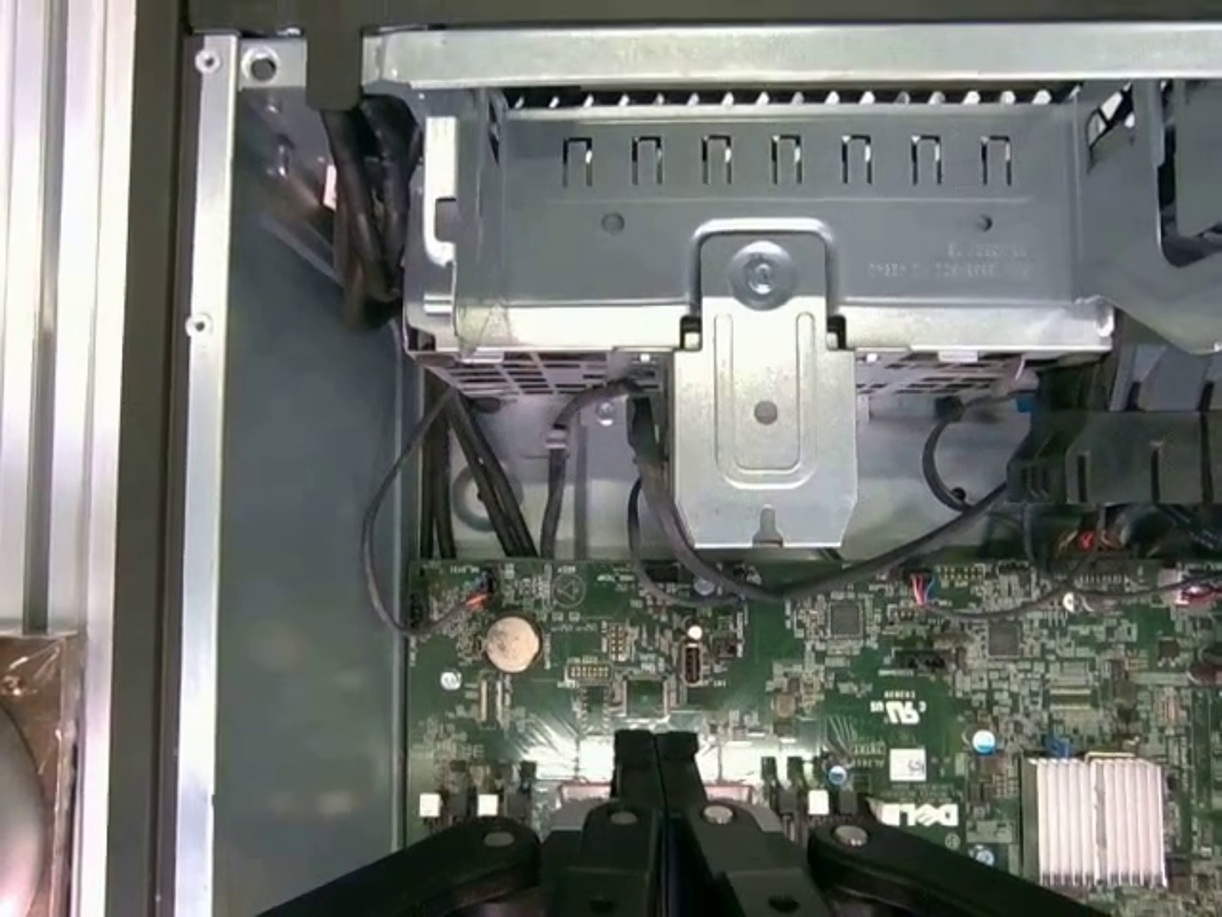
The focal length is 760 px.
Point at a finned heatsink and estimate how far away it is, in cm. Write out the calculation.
Pixel: (1093, 812)
Edges: (1025, 823), (1164, 820)
Apparent size = sqrt((1164 - 1025)**2 + (823 - 820)**2) = 139 px
Physical size ~ 4.8 cm
Depth = focal length * physical size / apparent size = 760 * 4.8 / 139 = 26.2 cm
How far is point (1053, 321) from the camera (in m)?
0.203
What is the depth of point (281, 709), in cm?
17.7
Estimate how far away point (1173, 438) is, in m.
0.205
